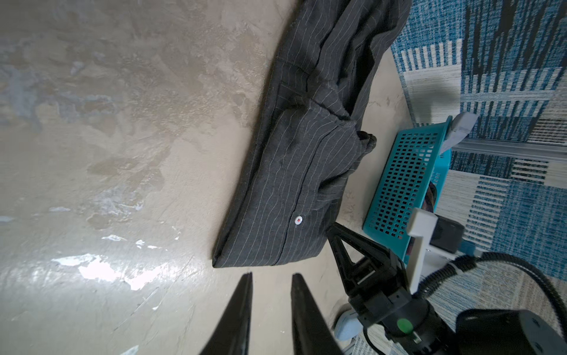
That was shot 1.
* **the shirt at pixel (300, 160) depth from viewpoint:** 22.8cm
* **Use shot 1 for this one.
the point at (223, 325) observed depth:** 6.5cm
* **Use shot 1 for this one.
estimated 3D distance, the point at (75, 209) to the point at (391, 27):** 40.7cm
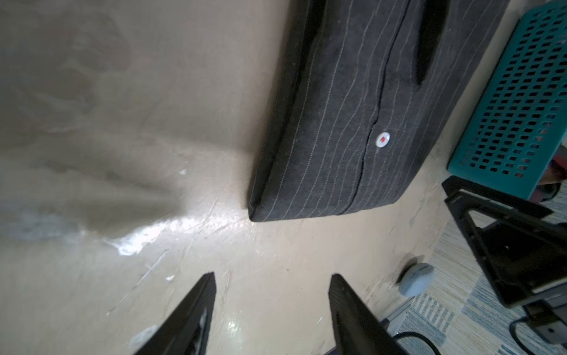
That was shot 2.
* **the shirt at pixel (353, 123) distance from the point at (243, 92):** 6.9cm
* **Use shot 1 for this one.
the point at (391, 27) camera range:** 28.6cm
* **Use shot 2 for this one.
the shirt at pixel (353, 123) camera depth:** 12.3cm
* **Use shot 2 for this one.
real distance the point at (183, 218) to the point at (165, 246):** 1.8cm
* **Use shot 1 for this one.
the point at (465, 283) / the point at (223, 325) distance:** 81.3cm
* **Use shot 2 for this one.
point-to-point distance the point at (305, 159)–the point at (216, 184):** 5.5cm
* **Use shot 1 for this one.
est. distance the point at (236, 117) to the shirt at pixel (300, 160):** 8.4cm
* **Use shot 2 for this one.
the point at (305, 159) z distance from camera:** 11.7cm
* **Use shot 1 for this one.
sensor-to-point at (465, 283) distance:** 57.5cm
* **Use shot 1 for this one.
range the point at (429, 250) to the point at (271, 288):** 21.5cm
